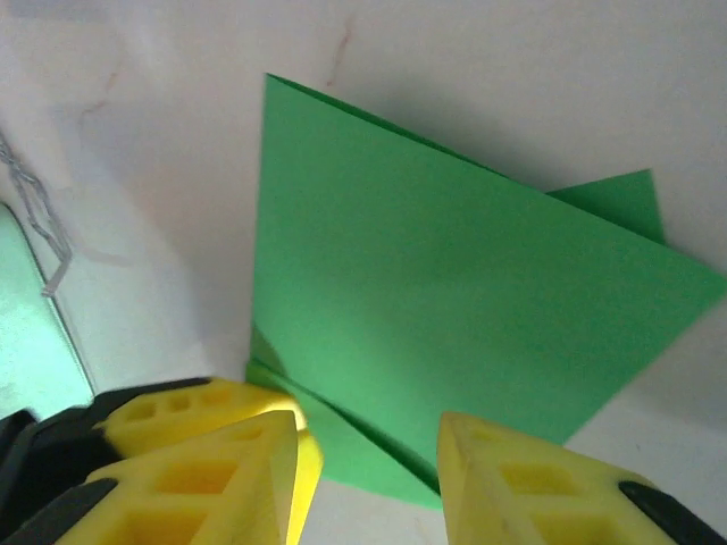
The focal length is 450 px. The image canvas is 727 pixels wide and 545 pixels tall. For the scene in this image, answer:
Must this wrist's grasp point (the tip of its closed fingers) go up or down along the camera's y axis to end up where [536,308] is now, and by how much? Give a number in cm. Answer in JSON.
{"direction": "up", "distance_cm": 2.6}

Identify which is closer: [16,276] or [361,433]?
[361,433]

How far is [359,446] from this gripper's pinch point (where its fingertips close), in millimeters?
70

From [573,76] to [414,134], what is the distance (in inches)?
1.42

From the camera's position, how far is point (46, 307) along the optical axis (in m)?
0.409

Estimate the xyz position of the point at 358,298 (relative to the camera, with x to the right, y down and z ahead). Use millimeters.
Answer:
(-1, 8, 132)

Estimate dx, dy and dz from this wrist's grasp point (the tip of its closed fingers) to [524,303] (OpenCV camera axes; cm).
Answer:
(3.5, -2.7, 0.6)

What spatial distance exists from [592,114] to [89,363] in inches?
18.38

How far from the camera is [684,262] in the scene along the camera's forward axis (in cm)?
7.7

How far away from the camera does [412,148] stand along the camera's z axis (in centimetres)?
10.4

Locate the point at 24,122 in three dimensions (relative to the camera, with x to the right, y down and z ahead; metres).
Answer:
(-0.221, -0.099, 0.290)

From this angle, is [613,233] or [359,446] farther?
[359,446]

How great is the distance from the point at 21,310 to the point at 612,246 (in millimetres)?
468

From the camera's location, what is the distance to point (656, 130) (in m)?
0.074

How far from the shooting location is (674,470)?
9.2 cm

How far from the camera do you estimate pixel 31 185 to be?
1.064 ft

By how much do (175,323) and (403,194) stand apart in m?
0.178

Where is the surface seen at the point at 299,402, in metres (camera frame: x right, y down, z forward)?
(-0.023, 0.049, 0.167)

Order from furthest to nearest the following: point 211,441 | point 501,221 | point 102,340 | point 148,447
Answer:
point 102,340 → point 148,447 → point 501,221 → point 211,441

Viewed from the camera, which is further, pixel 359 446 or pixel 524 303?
pixel 359 446

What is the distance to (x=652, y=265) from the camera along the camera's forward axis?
0.264 feet

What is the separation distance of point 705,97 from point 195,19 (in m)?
0.139

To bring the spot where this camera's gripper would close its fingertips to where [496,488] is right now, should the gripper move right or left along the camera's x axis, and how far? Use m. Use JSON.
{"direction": "right", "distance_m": 0.018}

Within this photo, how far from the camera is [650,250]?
3.14 inches

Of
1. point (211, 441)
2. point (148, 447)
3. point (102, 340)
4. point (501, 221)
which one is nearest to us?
point (211, 441)

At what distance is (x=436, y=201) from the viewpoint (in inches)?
4.14

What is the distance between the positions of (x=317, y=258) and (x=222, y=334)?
93 mm
